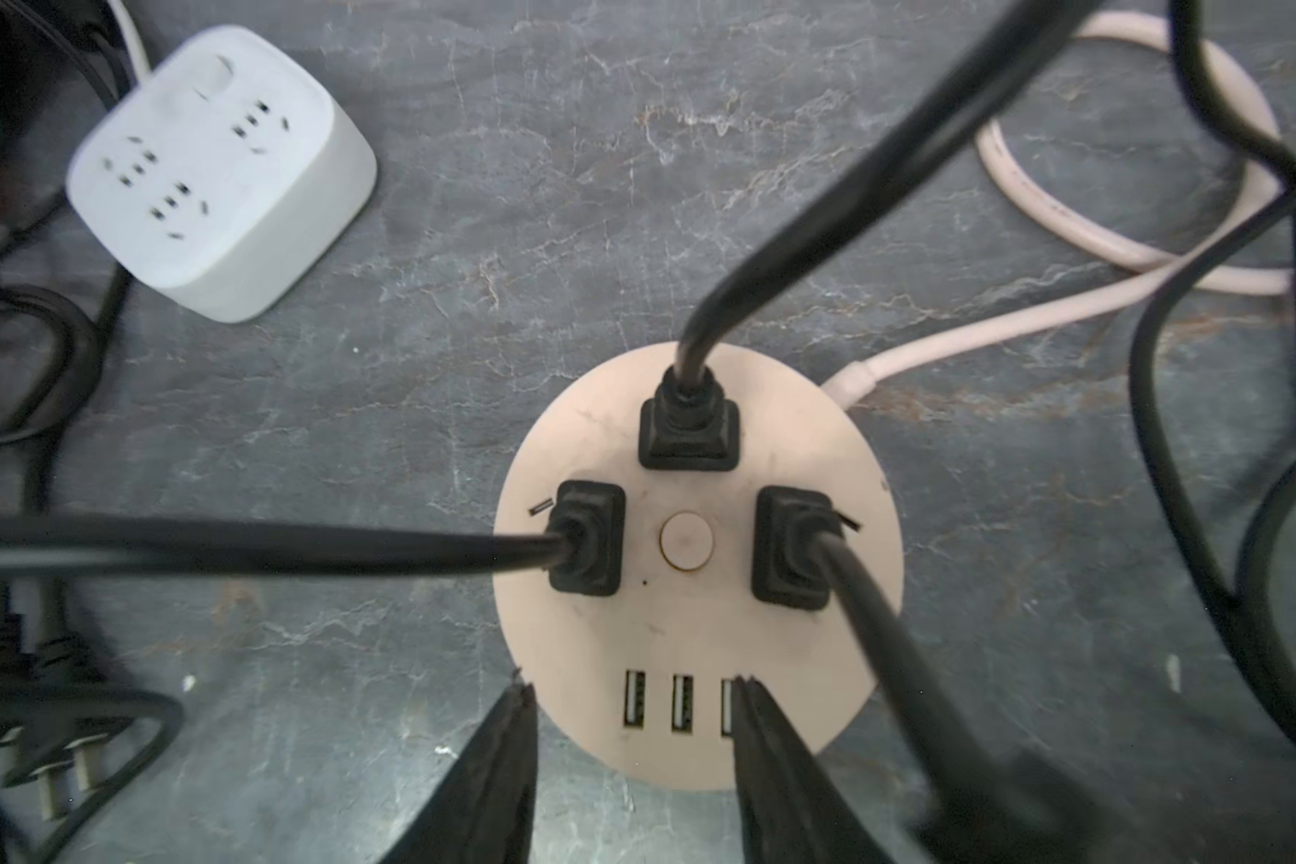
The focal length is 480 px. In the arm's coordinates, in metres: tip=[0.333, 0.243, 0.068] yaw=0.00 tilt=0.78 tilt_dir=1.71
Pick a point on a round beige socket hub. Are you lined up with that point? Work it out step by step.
Round beige socket hub: pixel (677, 628)
Going straight down, the gripper lands at: (652, 681)
Offset right in the picture ~ 0.006 m
Offset up in the picture ~ 0.011 m
Picture right, in the arm's axes = (cos(yaw), sin(yaw)) = (cos(0.00), sin(0.00)) = (1.000, 0.000)
Picture up, in the arm's axes = (-sin(yaw), cos(yaw)) = (0.000, 1.000)
Move = offset right * picture right + offset up * picture up = 0.006 * (1.000, 0.000) + 0.011 * (0.000, 1.000) = (0.006, 0.011) m
Target = tip + move = (0.333, 0.243) + (0.006, 0.011) = (0.339, 0.254) m
Distance to move = sqrt(0.006**2 + 0.011**2) = 0.013 m
Lined up (within 0.02 m)? 0.013 < 0.02, so yes
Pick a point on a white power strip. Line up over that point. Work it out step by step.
White power strip: pixel (220, 171)
Going straight down, the gripper lands at: (652, 681)
Offset right in the picture ~ -0.163 m
Offset up in the picture ~ 0.158 m
Picture right, in the arm's axes = (cos(yaw), sin(yaw)) = (cos(0.00), sin(0.00)) = (1.000, 0.000)
Picture up, in the arm's axes = (-sin(yaw), cos(yaw)) = (0.000, 1.000)
Move = offset right * picture right + offset up * picture up = -0.163 * (1.000, 0.000) + 0.158 * (0.000, 1.000) = (-0.163, 0.158) m
Target = tip + move = (0.333, 0.243) + (-0.163, 0.158) = (0.170, 0.401) m
Distance to move = sqrt((-0.163)**2 + 0.158**2) = 0.227 m
Lined up before the move (within 0.02 m)? 0.227 >= 0.02, so no
